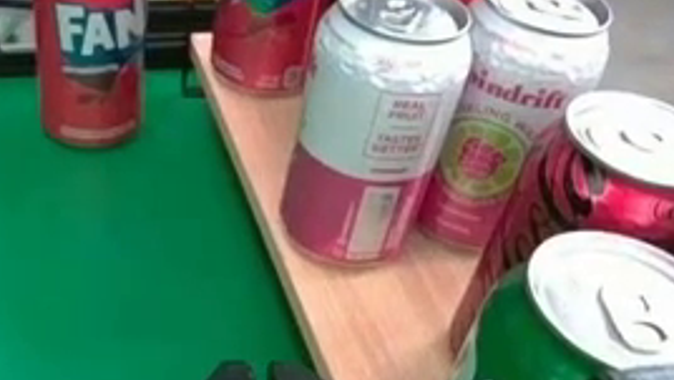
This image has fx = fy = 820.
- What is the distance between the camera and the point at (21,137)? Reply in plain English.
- Looking through the camera, the point at (21,137) is about 49.5 cm away.
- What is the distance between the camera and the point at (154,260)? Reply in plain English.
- Looking through the camera, the point at (154,260) is about 43.6 cm away.
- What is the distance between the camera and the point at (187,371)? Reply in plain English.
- Looking through the camera, the point at (187,371) is about 38.3 cm away.
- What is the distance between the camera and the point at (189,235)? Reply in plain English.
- Looking through the camera, the point at (189,235) is about 45.8 cm away.
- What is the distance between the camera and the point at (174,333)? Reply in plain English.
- Looking through the camera, the point at (174,333) is about 39.9 cm away.
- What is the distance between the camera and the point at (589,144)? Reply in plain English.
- Looking through the camera, the point at (589,144) is about 28.9 cm away.
